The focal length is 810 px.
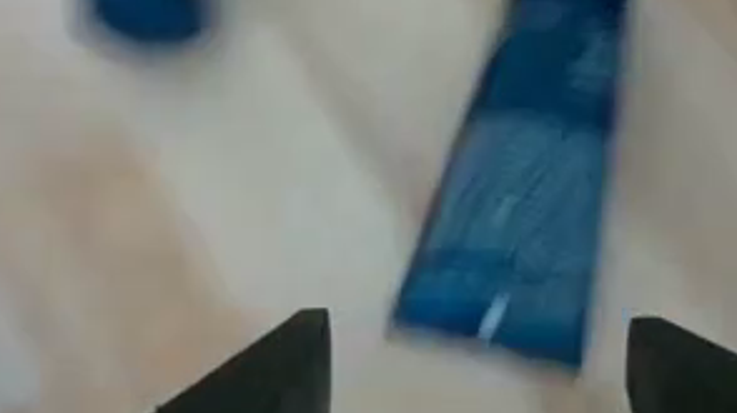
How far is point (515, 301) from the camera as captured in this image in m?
0.191

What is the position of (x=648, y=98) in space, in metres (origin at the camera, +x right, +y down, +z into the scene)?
(0.075, -0.029, 0.214)

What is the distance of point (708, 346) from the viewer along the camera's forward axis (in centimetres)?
9.2

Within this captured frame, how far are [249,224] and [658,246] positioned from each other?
104mm

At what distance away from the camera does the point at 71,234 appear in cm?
20.0

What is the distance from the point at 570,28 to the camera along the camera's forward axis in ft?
0.612

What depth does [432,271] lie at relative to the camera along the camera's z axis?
0.629ft

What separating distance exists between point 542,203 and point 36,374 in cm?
12.4

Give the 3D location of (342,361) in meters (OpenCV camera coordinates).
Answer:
(-0.006, 0.037, 0.194)

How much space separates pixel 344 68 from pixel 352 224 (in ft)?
0.136

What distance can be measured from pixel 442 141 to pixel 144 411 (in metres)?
0.097

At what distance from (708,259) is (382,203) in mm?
85

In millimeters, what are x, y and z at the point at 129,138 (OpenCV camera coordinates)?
(-60, -17, 206)

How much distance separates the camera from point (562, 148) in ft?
0.617

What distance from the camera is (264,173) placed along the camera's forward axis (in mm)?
205

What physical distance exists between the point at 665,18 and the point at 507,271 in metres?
0.088

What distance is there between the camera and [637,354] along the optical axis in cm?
10.2

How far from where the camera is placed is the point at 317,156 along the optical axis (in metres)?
0.207
